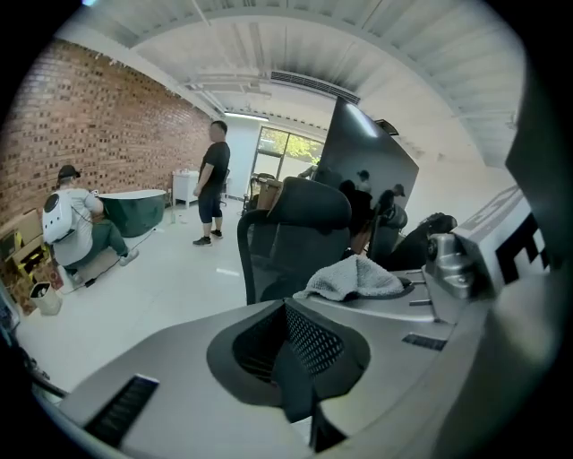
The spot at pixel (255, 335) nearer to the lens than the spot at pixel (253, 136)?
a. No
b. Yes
b. Yes
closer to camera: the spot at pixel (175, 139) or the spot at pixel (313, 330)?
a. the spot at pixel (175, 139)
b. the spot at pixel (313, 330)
b. the spot at pixel (313, 330)
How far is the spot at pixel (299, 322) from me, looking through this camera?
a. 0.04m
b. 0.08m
b. 0.08m
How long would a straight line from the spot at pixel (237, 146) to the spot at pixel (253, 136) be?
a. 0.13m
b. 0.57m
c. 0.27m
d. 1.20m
b. 0.57m
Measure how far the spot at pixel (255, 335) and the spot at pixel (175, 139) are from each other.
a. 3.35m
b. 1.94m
a. 3.35m
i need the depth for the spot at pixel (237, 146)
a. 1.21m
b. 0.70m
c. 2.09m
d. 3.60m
d. 3.60m
